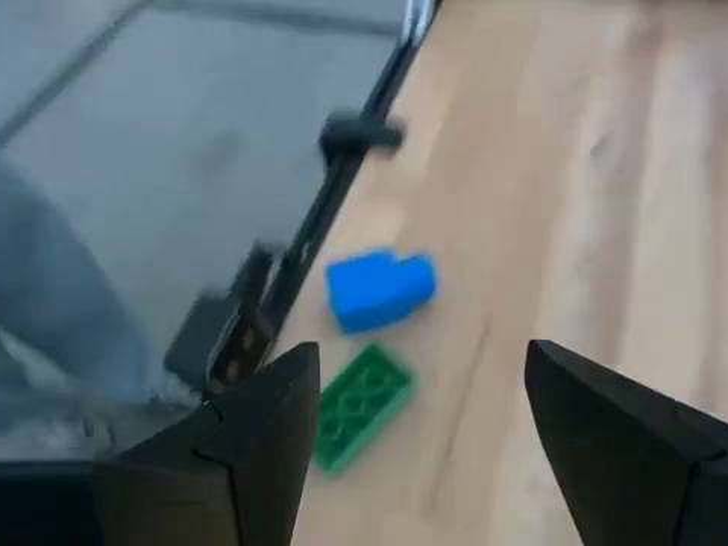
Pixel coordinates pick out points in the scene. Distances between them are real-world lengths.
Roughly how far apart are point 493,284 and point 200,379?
0.17 metres

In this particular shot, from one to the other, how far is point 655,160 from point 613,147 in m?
0.03

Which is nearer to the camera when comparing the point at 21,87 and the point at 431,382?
the point at 431,382

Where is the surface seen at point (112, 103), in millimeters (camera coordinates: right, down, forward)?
(-798, -538, 1571)

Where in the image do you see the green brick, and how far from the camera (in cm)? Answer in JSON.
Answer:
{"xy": [360, 402], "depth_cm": 23.9}

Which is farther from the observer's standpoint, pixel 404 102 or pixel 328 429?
pixel 404 102

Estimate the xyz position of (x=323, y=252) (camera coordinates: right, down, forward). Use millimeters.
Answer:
(-26, -13, 315)

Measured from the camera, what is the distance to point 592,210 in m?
0.31

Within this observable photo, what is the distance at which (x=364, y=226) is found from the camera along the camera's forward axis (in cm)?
32.2

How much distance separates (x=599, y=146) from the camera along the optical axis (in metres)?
0.33

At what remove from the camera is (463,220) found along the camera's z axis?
315 millimetres

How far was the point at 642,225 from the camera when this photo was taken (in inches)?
11.72

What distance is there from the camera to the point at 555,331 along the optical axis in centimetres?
26.9

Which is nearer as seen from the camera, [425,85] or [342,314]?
[342,314]

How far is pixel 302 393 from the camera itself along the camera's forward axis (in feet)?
0.29

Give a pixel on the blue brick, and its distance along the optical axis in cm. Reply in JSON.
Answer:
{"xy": [379, 288], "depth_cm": 26.1}

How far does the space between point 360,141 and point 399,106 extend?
0.05 meters

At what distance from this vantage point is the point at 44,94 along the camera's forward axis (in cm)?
162.7

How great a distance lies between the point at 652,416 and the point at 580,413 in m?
0.01
